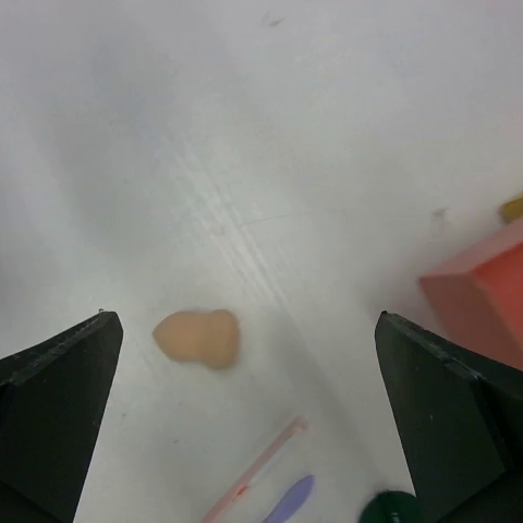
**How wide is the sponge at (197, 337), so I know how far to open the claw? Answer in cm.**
Something like 3.3 centimeters.

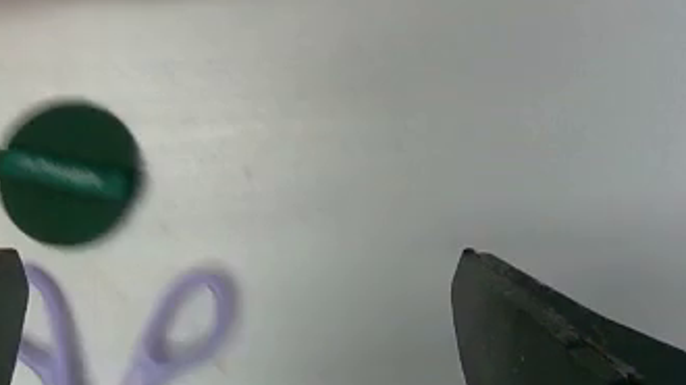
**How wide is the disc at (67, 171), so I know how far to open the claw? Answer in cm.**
Something like 5.3 centimeters.

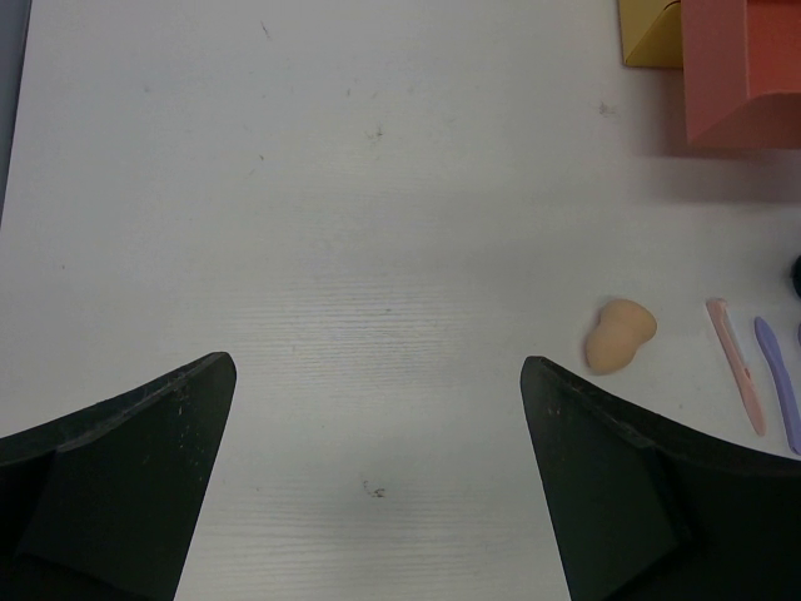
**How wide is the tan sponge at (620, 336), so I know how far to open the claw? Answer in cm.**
Something like 3.6 centimeters.

